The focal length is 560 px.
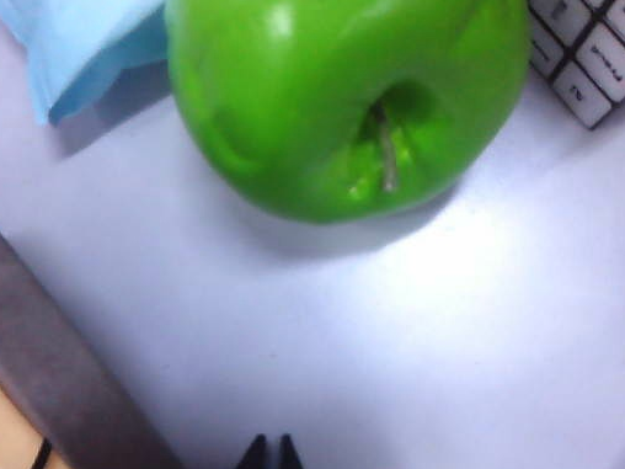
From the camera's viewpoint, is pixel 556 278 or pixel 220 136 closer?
pixel 220 136

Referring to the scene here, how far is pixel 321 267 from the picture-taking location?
0.526 feet

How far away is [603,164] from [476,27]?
0.261 ft

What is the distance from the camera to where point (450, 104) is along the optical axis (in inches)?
4.39

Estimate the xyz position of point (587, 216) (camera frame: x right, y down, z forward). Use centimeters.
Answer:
(7.7, -0.5, 15.5)

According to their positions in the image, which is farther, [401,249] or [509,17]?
[401,249]

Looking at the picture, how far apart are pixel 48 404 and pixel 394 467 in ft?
0.282

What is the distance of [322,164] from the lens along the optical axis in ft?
0.367

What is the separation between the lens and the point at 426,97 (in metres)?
0.110

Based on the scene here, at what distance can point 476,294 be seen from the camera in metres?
0.154

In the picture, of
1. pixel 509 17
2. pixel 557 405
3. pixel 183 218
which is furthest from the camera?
pixel 183 218

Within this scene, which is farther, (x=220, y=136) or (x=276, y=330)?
(x=276, y=330)

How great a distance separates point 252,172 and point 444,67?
0.042 metres

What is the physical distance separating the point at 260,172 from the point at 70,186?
0.296 feet

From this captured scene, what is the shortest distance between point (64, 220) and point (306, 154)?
99 mm

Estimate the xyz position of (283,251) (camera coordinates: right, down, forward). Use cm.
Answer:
(-0.8, 0.5, 16.3)

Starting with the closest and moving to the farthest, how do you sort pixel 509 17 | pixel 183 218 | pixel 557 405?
1. pixel 509 17
2. pixel 557 405
3. pixel 183 218

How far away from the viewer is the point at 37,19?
0.151 m

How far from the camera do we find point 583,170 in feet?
0.515

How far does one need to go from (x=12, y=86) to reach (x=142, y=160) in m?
0.052

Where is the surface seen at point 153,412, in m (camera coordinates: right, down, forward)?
(-0.044, 0.050, 0.158)

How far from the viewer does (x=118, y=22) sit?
14.1 cm

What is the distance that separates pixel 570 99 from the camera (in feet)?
0.512
